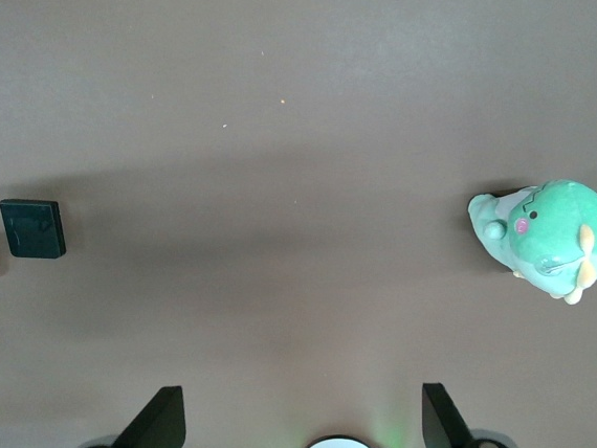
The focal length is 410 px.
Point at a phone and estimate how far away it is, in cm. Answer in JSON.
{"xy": [34, 229], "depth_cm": 56.6}
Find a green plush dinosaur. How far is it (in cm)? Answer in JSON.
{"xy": [548, 238], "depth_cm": 40.6}
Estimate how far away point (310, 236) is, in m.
0.585
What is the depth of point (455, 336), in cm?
63.9
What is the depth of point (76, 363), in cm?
66.7
